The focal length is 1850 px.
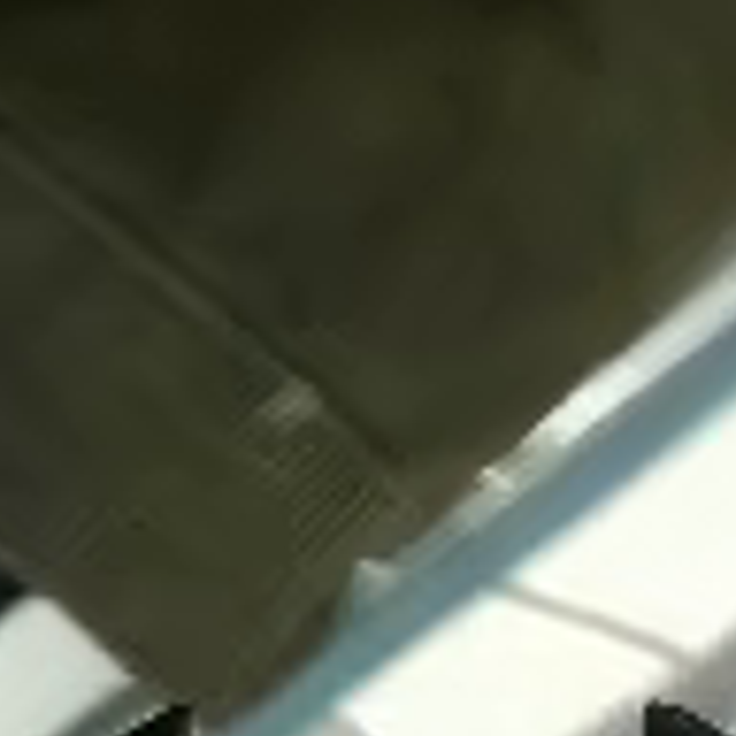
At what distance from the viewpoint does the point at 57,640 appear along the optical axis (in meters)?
0.31

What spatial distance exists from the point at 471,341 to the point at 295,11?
0.05 m

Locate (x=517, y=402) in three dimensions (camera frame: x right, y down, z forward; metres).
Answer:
(0.020, 0.005, 0.245)

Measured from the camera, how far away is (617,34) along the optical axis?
23.4 centimetres

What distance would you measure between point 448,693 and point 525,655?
1.6 centimetres

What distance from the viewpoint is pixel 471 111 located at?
0.747ft

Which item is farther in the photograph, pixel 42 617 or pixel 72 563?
pixel 42 617

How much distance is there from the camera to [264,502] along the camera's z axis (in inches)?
9.10

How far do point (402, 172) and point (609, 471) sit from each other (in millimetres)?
117

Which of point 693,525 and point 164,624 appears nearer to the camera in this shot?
point 164,624

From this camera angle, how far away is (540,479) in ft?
1.07

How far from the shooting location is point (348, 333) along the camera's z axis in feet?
0.75

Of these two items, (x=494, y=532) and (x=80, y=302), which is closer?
(x=80, y=302)

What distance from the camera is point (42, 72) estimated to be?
0.20m

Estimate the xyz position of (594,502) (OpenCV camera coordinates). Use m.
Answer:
(0.041, 0.024, 0.330)

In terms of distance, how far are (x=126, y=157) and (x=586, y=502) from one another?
0.14 metres

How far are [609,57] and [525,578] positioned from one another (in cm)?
12.8

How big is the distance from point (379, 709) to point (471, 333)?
122mm

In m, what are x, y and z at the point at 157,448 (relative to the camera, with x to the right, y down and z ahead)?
(-0.025, 0.010, 0.223)

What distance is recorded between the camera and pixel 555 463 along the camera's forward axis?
32.5 cm

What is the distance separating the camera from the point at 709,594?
0.35 metres
